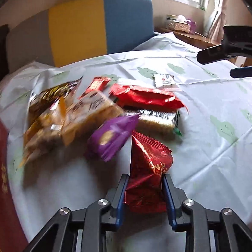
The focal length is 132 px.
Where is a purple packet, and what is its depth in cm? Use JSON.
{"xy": [112, 138], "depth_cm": 11.9}
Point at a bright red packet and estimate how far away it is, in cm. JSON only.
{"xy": [148, 98], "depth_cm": 17.3}
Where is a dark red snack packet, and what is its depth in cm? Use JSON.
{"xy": [151, 157], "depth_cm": 10.9}
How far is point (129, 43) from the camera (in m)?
0.732
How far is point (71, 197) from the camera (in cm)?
11.2
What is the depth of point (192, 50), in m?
0.540
